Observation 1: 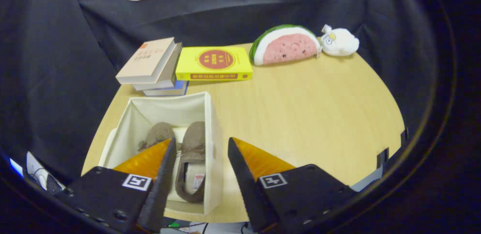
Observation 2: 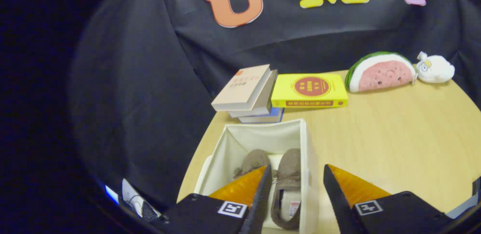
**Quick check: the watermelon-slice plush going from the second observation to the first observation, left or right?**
left

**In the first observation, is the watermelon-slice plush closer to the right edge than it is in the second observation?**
no

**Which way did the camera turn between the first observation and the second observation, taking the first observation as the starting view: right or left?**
left

